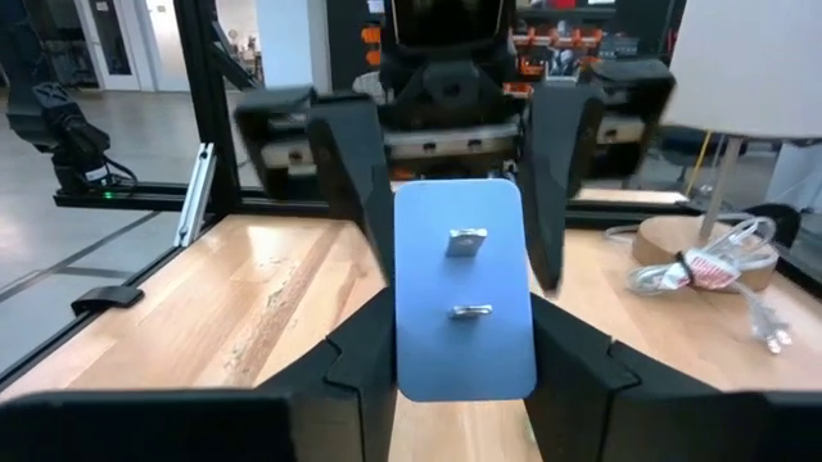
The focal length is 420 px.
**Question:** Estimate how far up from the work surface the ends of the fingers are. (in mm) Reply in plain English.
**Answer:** To bring its tips level with the work surface, the hand must descend 186 mm.

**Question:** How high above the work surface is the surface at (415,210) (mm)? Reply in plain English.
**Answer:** The surface at (415,210) is 214 mm above the work surface.

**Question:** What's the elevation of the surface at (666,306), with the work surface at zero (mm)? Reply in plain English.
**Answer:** Measured up from the work surface, the surface at (666,306) is at 0 mm.

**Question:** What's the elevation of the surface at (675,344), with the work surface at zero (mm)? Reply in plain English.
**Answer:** Relative to the work surface, the height of the surface at (675,344) is 0 mm.

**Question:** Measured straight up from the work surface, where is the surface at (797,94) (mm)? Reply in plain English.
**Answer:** The surface at (797,94) is 204 mm above the work surface.

